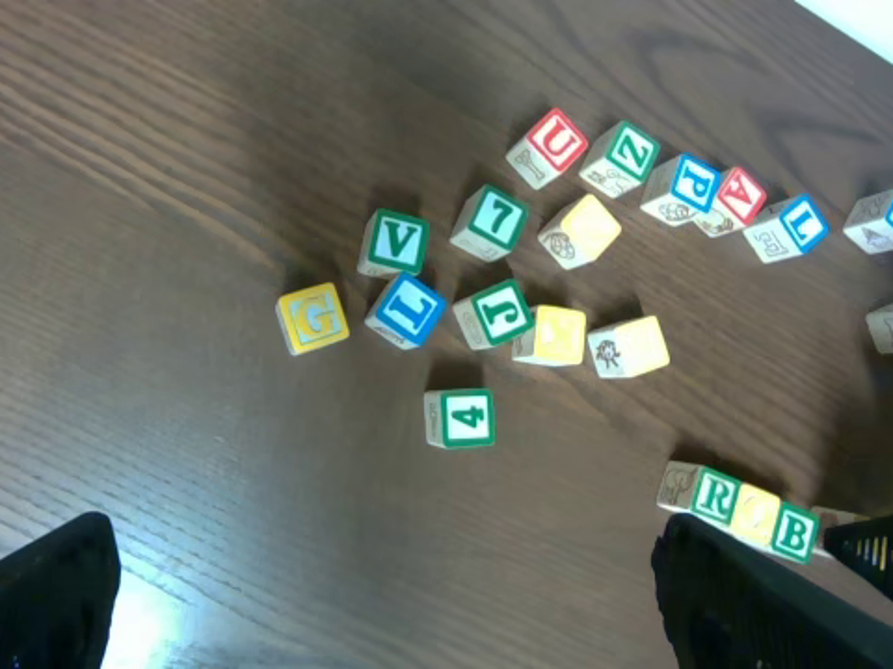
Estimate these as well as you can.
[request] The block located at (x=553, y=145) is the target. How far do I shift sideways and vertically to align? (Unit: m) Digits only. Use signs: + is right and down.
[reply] (+0.100, -0.017)
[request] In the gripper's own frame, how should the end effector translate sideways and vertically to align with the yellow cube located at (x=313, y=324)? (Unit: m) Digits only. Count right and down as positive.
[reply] (-0.035, +0.060)
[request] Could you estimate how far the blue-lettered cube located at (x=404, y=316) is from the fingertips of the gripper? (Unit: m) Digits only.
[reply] 0.231
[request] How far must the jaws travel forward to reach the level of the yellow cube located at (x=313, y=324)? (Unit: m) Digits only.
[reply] 0.211
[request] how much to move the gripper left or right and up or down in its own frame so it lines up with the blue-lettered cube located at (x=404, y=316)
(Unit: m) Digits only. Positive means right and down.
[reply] (+0.012, +0.061)
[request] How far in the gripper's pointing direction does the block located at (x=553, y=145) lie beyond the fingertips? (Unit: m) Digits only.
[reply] 0.294
